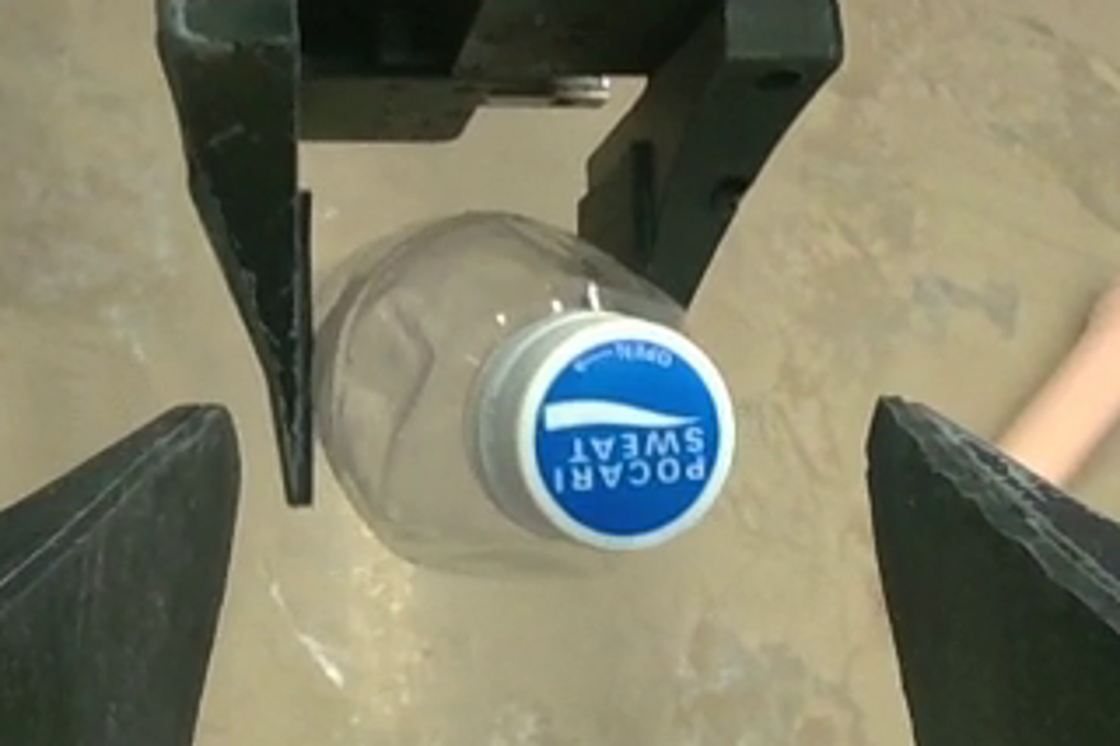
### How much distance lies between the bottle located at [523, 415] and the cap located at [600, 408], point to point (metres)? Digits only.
0.010

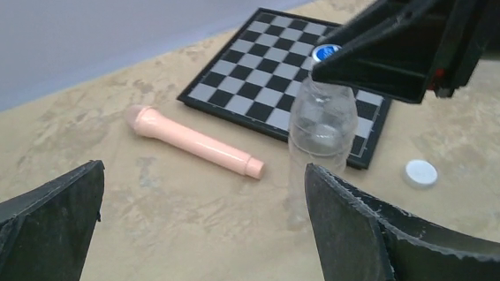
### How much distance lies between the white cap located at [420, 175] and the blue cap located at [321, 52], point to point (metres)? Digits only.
0.280

